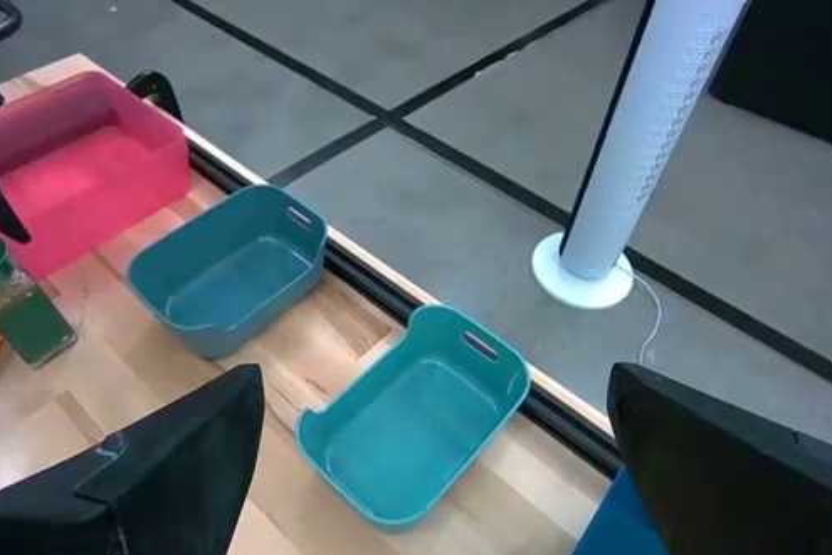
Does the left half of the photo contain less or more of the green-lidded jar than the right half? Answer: more
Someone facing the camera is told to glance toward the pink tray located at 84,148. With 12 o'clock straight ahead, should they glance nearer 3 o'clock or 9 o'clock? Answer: 3 o'clock
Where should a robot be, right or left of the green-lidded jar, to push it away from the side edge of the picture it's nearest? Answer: left
